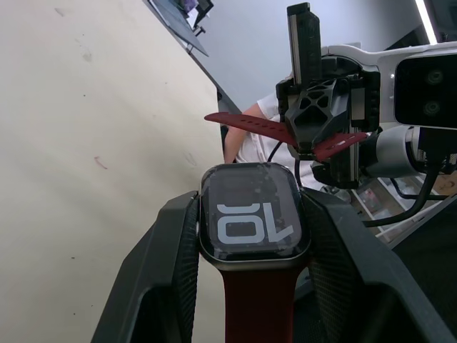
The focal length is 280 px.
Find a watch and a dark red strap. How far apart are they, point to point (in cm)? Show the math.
Watch: at (254, 235), depth ~ 8.2 cm
Dark red strap: at (259, 296), depth ~ 8.1 cm
Difference across the image ~ 1.8 cm
Depth difference = 8.2 - 8.1 = 0.1 cm
Distance = sqrt(difference across the image**2 + depth difference**2) = sqrt(1.8**2 + 0.1**2) = 1.8 cm
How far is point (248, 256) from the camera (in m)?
0.079
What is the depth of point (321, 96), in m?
0.134
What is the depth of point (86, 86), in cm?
21.1
